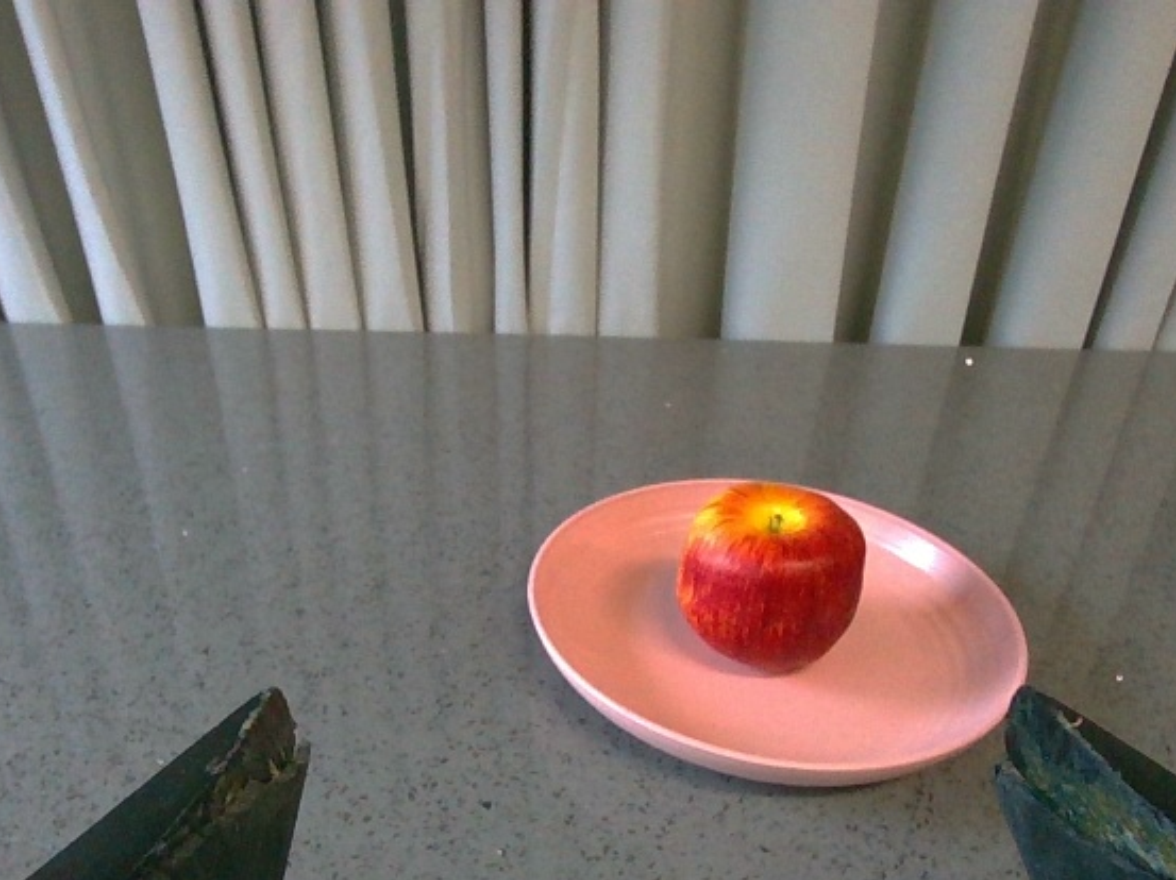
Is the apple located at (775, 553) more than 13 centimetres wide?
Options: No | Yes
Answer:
No
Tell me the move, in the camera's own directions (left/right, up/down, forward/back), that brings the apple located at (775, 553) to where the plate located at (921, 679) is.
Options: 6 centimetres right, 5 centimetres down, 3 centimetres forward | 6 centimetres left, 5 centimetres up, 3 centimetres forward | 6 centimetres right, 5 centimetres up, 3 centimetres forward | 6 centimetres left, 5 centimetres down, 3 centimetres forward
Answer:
6 centimetres right, 5 centimetres down, 3 centimetres forward
